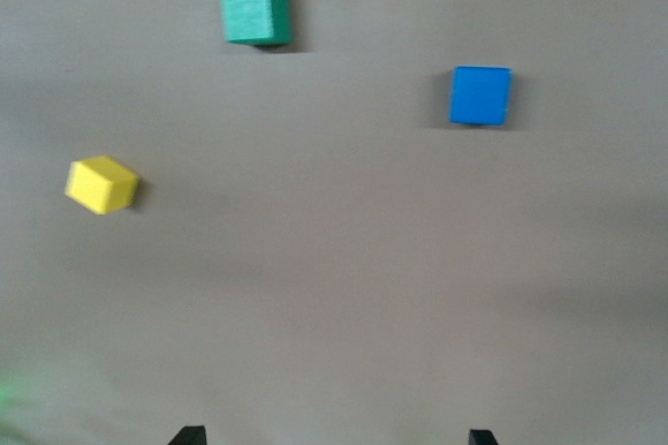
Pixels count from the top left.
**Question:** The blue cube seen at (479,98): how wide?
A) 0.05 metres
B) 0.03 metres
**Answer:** A)

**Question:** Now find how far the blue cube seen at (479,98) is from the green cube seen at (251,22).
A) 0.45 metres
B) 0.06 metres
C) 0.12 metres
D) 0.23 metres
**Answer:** D)

